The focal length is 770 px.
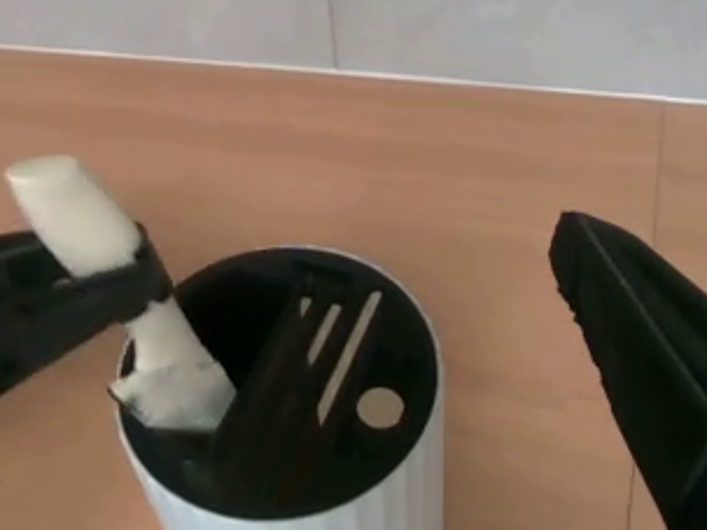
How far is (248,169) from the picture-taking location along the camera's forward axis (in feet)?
2.576

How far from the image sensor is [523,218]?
70.4 centimetres

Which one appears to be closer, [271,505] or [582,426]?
[271,505]

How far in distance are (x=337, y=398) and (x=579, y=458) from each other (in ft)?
0.840

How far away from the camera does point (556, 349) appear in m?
0.605

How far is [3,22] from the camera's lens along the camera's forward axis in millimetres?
919

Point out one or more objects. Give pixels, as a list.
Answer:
- handle (66,213)

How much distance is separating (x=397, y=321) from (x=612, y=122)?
47.6 centimetres

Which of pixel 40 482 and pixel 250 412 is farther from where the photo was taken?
pixel 40 482

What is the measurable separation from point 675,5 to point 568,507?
1.420 feet

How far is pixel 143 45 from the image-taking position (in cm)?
88.4

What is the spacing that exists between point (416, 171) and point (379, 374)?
1.425ft

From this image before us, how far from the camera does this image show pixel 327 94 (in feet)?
2.706

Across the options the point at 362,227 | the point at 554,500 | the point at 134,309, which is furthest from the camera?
the point at 362,227

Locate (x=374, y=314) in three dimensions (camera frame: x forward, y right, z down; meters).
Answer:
(0.368, 0.008, 0.023)

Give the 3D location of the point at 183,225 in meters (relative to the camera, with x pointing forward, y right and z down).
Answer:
(0.740, -0.169, -0.039)

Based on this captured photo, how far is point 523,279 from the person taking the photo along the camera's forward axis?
0.654 metres

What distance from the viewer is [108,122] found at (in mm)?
851
